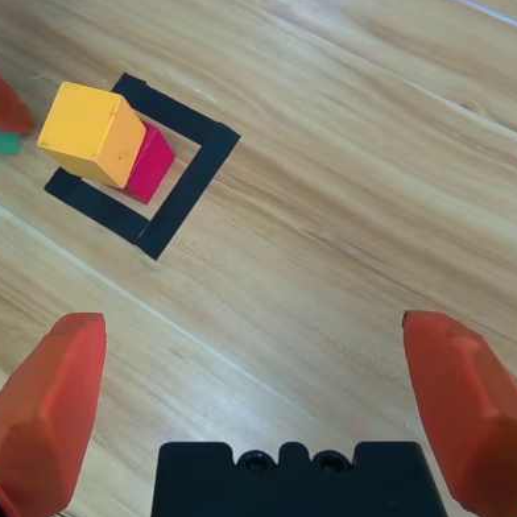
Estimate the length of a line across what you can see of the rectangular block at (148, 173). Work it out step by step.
Physical size ≈ 4.5 cm
Endpoints: (140, 200), (162, 132)
Size in the image = sqrt((162 - 140)^2 + (200 - 132)^2) = 71 px
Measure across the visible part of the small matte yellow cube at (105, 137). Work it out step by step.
Physical size ≈ 5.1 cm
Endpoints: (48, 116), (137, 149)
Size in the image = sqrt((137 - 48)^2 + (149 - 116)^2) = 95 px
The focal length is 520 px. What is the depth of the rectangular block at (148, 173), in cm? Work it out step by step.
Depth = focal length * physical size / size in the image = 520 * 4.5 / 71 = 33.0 cm
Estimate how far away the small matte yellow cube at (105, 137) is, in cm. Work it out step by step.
Depth = focal length * physical size / size in the image = 520 * 5.1 / 95 = 27.9 cm
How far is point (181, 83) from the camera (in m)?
0.363
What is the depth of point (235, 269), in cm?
33.5
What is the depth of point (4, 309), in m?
0.356
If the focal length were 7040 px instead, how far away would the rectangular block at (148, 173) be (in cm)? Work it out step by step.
Depth = focal length * physical size / size in the image = 7040 * 4.5 / 71 = 446.2 cm
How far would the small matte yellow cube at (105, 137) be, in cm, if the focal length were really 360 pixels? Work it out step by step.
Depth = focal length * physical size / size in the image = 360 * 5.1 / 95 = 19.3 cm
